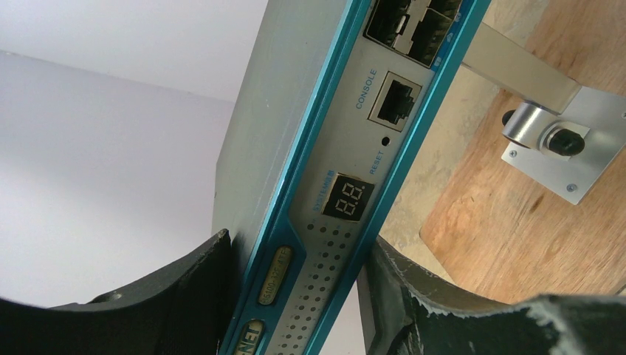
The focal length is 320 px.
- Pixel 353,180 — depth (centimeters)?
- Depth: 11 centimeters.
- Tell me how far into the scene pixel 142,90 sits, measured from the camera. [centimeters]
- Somewhere near 63 centimeters.
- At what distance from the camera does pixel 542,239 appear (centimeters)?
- The depth is 33 centimeters.
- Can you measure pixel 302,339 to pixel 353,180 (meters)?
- About 0.07 meters apart.
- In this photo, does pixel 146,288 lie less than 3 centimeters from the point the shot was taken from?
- no
